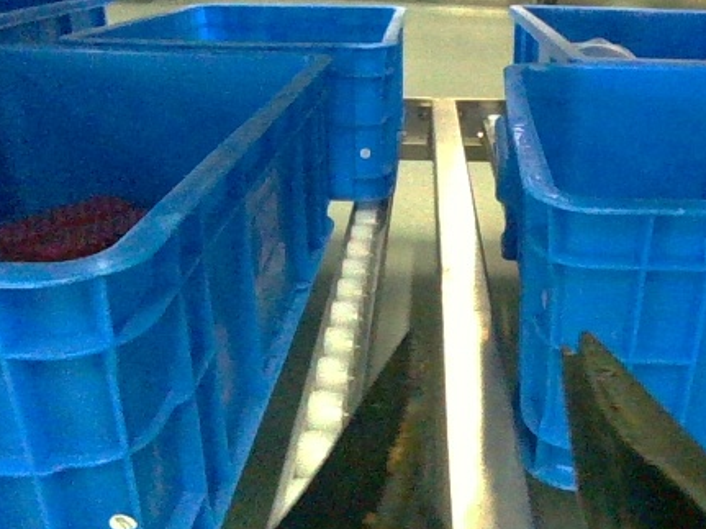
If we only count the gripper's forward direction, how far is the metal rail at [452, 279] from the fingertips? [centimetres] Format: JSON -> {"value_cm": 36.2}
